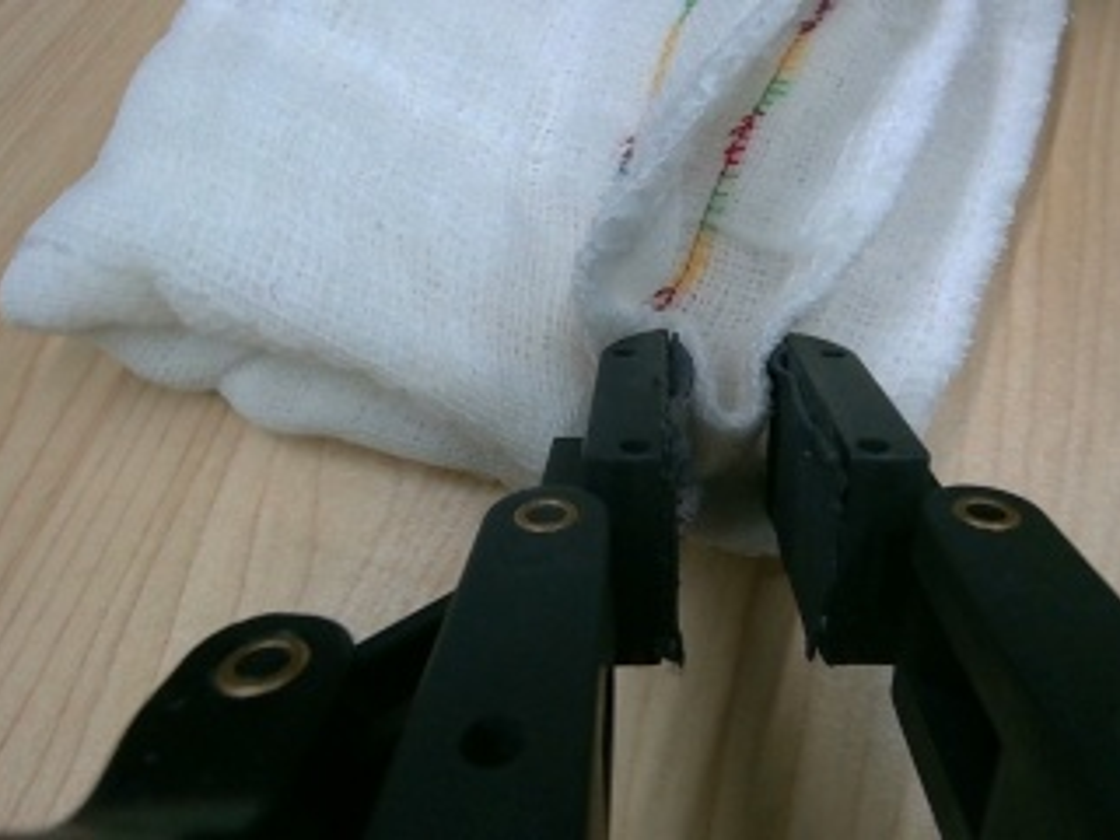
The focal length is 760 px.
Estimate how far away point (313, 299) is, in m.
0.105
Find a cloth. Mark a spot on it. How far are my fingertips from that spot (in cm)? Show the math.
Where the fingertips would meet: pixel (702, 387), depth ≈ 10.8 cm
Cloth: pixel (414, 194), depth ≈ 10.6 cm
Ahead = object depth - fingertip depth = 10.6 - 10.8 = -0.2 cm
Right of the fingertips ≈ -4.0 cm
Down from the fingertips ≈ -2.7 cm
Total distance = √(ahead² + right² + down²) = √((-0.2)² + (-4.0)² + (-2.7)²) = 4.8 cm
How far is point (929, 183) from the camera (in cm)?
11.5
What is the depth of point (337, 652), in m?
0.061
